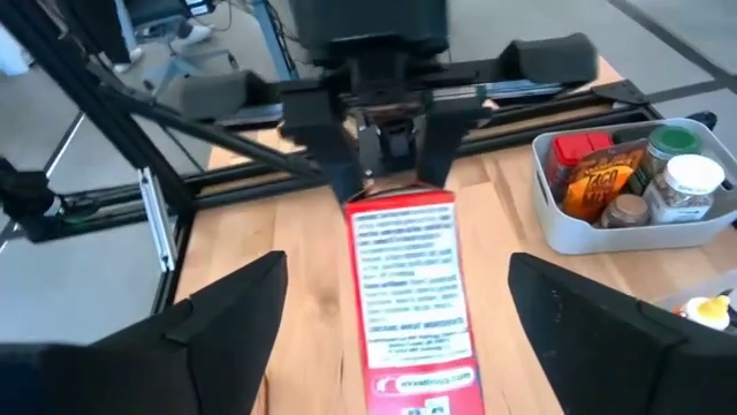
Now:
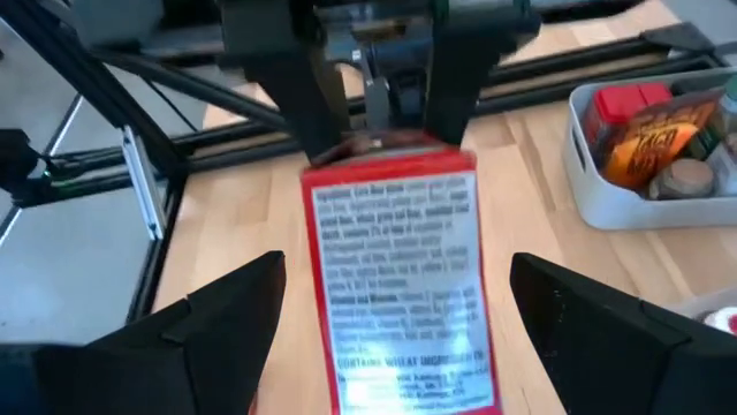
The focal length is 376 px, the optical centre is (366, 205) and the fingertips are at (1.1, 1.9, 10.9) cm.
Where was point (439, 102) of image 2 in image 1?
[428, 158]
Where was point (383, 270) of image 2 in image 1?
[398, 265]
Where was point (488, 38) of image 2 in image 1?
[460, 120]
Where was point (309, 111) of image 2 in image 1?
[340, 164]
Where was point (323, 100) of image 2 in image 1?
[351, 157]
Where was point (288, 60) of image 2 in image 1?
[326, 130]
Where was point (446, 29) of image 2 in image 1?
[432, 113]
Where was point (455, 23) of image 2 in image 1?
[438, 109]
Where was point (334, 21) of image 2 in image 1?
[355, 105]
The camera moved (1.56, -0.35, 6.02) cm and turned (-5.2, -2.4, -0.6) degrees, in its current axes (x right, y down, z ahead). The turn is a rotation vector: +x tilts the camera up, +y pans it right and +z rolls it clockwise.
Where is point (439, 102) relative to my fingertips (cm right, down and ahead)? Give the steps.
Same point in image 1: (428, 158)
Lens distortion: small, but the shift is too small to rely on once the turn is undone
Estimated depth ≈ 11.8 cm
Right of the camera = (x - centre x) · depth / focal length = (439 - 366) · 11.8 / 376 = 2.3 cm
Down from the camera = (y - centre y) · depth / focal length = (102 - 205) · 11.8 / 376 = -3.2 cm
From the fingertips = (right, down, depth) - fingertips = (2.3, -3.2, 11.8) - (1.1, 1.9, 10.9) = (1.2, -5.1, 0.9) cm
Between the fingers? no
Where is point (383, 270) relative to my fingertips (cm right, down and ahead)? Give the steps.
Same point in image 1: (398, 265)
Lens distortion: small
With the camera's turn undone = (398, 265) rotated by (5.2, 2.4, 0.6) degrees = (413, 231)
Disparity in y = 231 - 270 = -39 px
Pixels from centre = 231 - 205 = 26 px
Depth = (focal length · move down - pixels from centre · move ahead) / disparity = (376 · (-0.35) - 26 · 6.02) / (-39) = (-131.6 - 156.52) / (-39) = -288.12 / (-39) = 7.4 cm
Right of the camera = (x - centre x) · depth / focal length = (383 - 366) · 7.4 / 376 = 0.3 cm
Down from the camera = (y - centre y) · depth / focal length = (270 - 205) · 7.4 / 376 = 1.3 cm
From the fingertips = (right, down, depth) - fingertips = (0.3, 1.3, 7.4) - (1.1, 1.9, 10.9) = (-0.8, -0.6, -3.5) cm
Between the fingers? maybe
